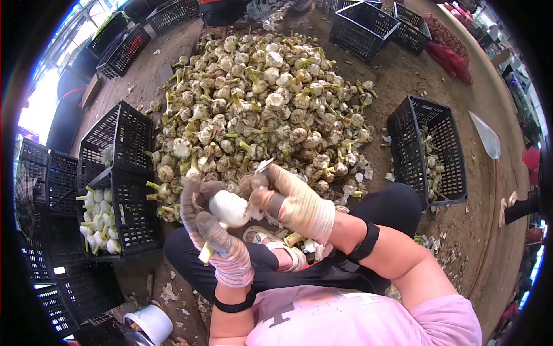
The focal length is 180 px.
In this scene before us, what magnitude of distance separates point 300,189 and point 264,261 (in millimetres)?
377

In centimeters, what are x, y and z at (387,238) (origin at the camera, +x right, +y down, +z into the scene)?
(15.4, 8.5, 21.6)

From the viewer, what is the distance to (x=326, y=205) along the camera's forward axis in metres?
0.216

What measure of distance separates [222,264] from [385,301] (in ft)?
0.791

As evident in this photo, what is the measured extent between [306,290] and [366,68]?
105.6 centimetres

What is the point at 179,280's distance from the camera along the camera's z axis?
54.7cm

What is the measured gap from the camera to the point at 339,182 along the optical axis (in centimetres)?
68.8

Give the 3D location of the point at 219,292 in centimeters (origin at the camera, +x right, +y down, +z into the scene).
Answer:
(-10.1, 17.9, 22.9)

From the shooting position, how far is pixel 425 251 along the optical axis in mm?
204

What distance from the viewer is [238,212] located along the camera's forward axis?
0.676 feet

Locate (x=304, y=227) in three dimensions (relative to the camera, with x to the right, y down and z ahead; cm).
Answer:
(2.6, 5.5, 20.3)

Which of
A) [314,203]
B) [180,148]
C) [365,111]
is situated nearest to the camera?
[314,203]

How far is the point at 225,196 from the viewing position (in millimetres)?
209

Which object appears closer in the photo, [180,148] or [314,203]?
[314,203]

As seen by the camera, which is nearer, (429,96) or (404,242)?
(404,242)

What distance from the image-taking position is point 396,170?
0.680 meters

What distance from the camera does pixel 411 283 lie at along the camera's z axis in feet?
0.623

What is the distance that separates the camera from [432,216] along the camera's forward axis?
0.657m

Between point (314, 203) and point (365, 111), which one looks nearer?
point (314, 203)

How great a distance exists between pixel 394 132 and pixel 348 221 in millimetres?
685

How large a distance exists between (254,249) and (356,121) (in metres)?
0.636

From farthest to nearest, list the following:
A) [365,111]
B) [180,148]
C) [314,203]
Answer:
[365,111] > [180,148] > [314,203]

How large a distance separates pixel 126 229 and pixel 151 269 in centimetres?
26.2
